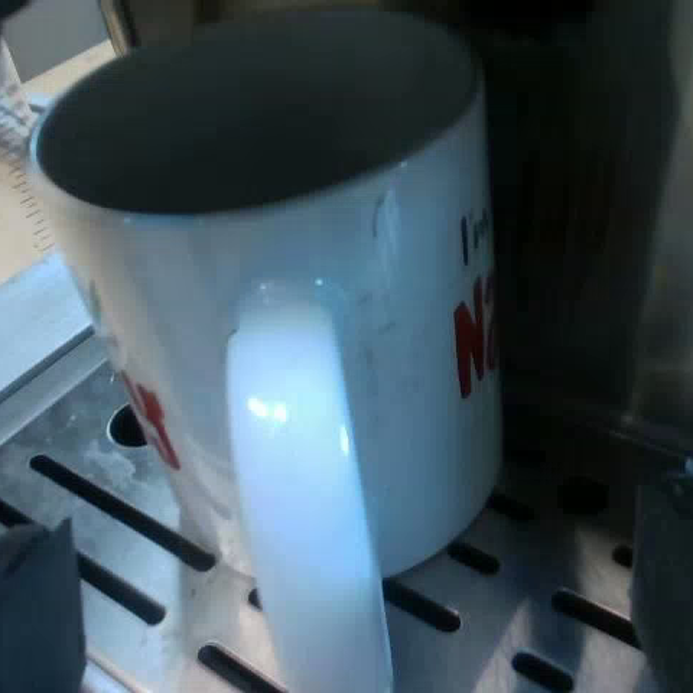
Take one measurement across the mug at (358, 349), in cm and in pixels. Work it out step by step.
Actual size ≈ 7.2 cm
Endpoints: (113, 363), (494, 342)
Apparent size = sqrt((494 - 113)^2 + (363 - 342)^2) = 382 px
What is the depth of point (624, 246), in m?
0.181
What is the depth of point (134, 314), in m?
0.150
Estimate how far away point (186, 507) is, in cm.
19.5
